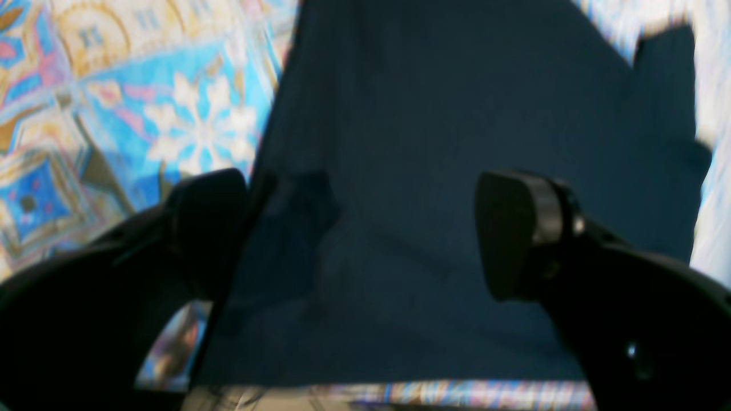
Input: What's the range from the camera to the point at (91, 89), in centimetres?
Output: 15.6 centimetres.
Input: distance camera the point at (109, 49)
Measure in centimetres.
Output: 15.6 centimetres.
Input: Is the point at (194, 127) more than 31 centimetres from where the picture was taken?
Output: No.
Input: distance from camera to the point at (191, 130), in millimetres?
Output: 177 millimetres.
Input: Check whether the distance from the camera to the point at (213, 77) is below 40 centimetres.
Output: Yes.
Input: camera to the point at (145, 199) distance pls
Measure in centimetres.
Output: 17.4 centimetres.
